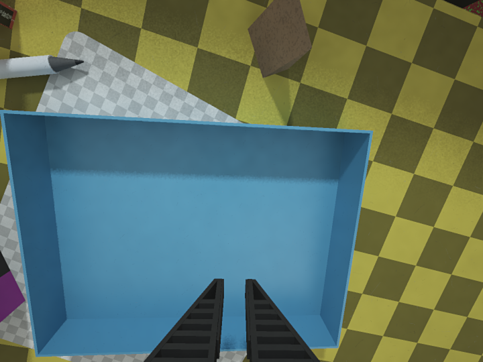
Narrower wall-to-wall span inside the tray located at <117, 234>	20.4 cm
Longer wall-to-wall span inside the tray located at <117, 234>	27.1 cm
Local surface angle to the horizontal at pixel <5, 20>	90 degrees
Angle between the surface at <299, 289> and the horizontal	0 degrees
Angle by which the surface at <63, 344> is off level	90 degrees
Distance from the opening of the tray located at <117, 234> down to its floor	4.1 cm
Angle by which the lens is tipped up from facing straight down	13 degrees
